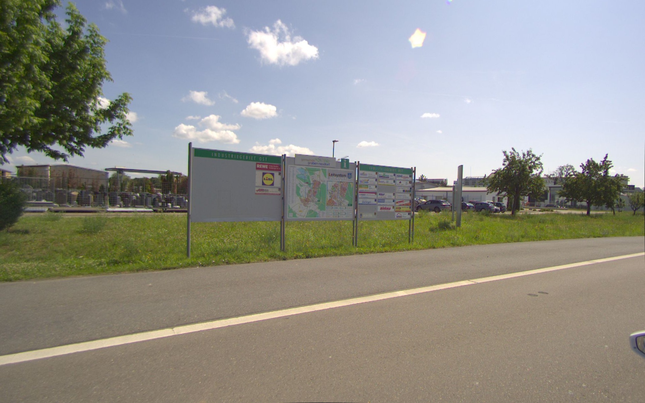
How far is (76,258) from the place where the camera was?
750 cm

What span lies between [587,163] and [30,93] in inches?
1802

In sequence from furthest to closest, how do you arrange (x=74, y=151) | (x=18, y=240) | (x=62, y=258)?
(x=74, y=151) > (x=18, y=240) > (x=62, y=258)

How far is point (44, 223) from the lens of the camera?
31.8ft

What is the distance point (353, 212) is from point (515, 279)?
5.19 m

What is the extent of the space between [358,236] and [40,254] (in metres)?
8.53

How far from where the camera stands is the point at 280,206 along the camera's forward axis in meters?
9.53

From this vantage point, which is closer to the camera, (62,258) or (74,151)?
(62,258)

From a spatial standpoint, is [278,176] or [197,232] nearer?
[278,176]

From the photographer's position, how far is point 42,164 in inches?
2575

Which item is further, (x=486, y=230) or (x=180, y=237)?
(x=486, y=230)

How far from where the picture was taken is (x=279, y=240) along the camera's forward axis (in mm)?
9613

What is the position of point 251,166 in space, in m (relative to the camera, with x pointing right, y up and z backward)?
(-2.02, 1.00, -9.10)

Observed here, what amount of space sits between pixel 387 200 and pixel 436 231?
155 inches

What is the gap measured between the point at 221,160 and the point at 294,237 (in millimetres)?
3507

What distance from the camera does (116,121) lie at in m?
9.86

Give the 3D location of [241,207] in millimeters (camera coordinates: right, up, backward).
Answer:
(-2276, -78, -8985)

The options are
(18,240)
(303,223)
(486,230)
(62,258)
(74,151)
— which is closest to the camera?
(62,258)

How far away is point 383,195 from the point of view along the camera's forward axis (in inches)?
452

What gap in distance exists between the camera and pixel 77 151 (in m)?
9.27

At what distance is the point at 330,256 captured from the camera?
9211 millimetres

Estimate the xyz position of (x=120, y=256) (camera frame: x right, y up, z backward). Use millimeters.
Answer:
(-4671, -1159, -7541)

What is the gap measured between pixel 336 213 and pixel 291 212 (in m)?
1.55
